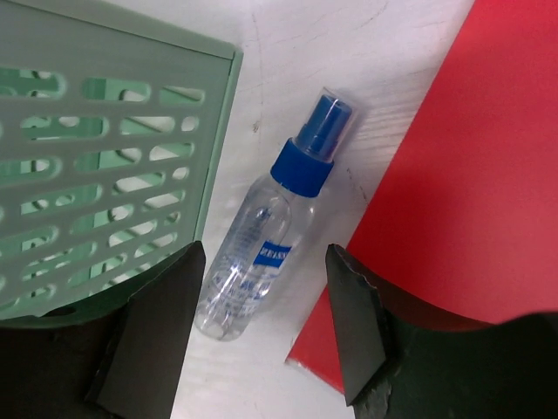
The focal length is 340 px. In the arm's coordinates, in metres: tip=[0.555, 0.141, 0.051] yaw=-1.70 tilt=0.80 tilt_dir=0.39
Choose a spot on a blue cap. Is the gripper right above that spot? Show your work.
Blue cap: at (301, 169)
Where the gripper would land: (264, 252)
Offset right in the picture ≈ 0.016 m
Offset up in the picture ≈ 0.036 m
Picture right, in the arm's axes = (cos(yaw), sin(yaw)) = (cos(-1.70), sin(-1.70)) = (-0.129, -0.992)
Picture up, in the arm's axes = (-sin(yaw), cos(yaw)) = (0.992, -0.129)
Move = offset right × picture right + offset up × picture up = 0.016 × (-0.129, -0.992) + 0.036 × (0.992, -0.129) = (0.034, -0.021) m
Goal = tip + move = (0.555, 0.141) + (0.034, -0.021) = (0.589, 0.120) m
Length of the move = √(0.034² + (-0.021)²) = 0.040 m
Lined up (within 0.02 m)? 0.040 ≥ 0.02, so no
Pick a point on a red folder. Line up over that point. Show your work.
Red folder: at (458, 227)
Where the gripper would land: (264, 252)
Offset right in the picture ≈ 0.073 m
Offset up in the picture ≈ 0.018 m
Picture right, in the arm's axes = (cos(yaw), sin(yaw)) = (cos(-1.70), sin(-1.70)) = (-0.129, -0.992)
Picture up, in the arm's axes = (-sin(yaw), cos(yaw)) = (0.992, -0.129)
Move = offset right × picture right + offset up × picture up = 0.073 × (-0.129, -0.992) + 0.018 × (0.992, -0.129) = (0.008, -0.075) m
Goal = tip + move = (0.555, 0.141) + (0.008, -0.075) = (0.563, 0.066) m
Length of the move = √(0.008² + (-0.075)²) = 0.075 m
Already lined up (within 0.02 m)? 0.075 ≥ 0.02, so no
